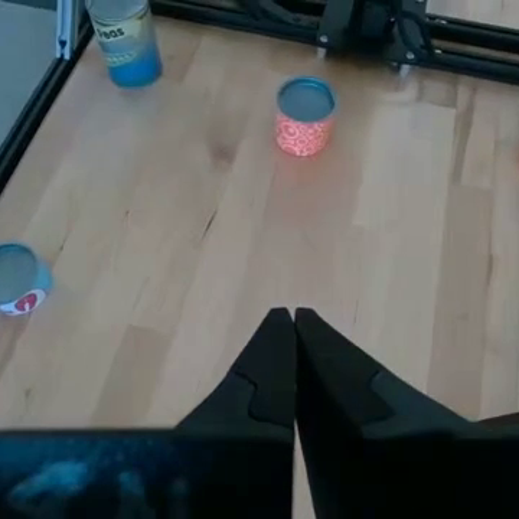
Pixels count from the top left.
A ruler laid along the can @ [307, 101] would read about 8 cm.
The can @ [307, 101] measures 6 cm across.
